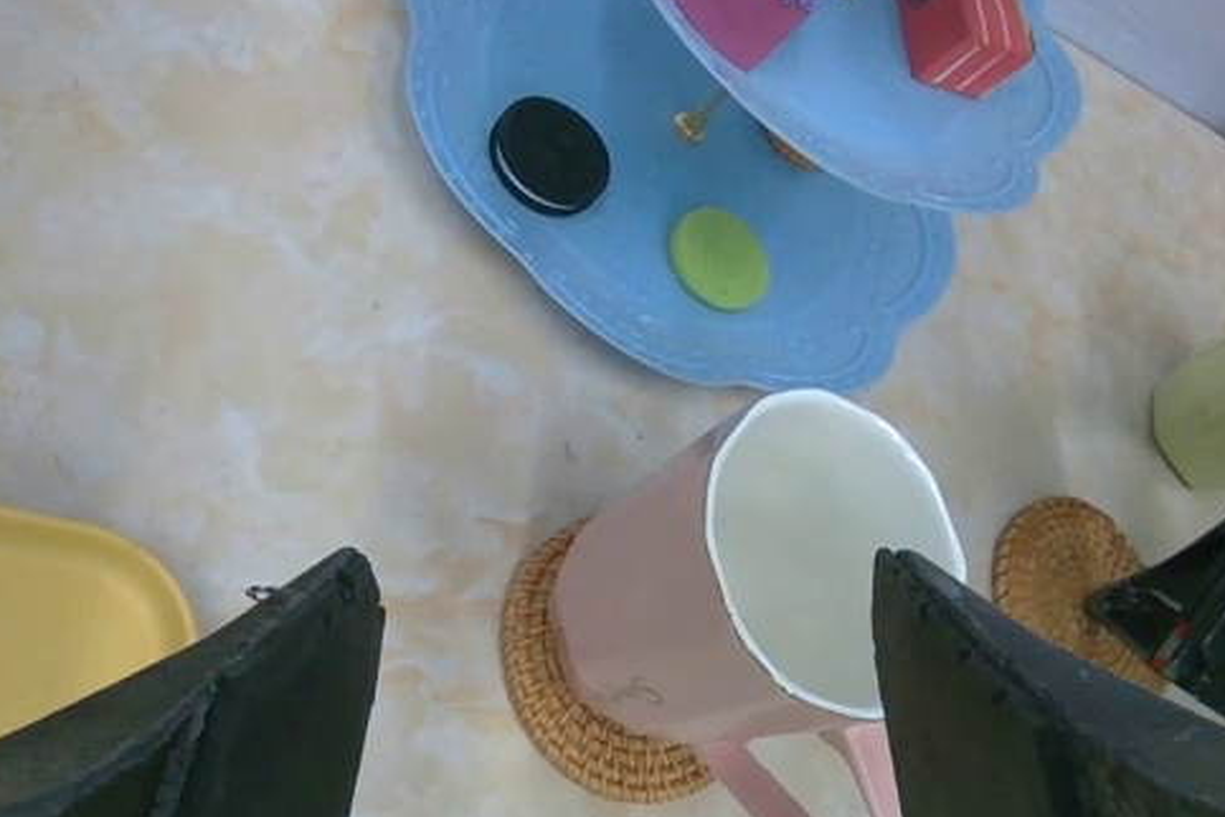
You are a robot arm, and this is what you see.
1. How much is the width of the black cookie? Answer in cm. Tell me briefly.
Looks like 4.6 cm.
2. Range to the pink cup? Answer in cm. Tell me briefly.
Around 25.0 cm.
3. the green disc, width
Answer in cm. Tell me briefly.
Approximately 4.4 cm.
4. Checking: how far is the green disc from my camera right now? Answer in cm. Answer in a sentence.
The camera is 43.5 cm from the green disc.
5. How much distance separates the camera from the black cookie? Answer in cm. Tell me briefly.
40.8 cm, roughly.
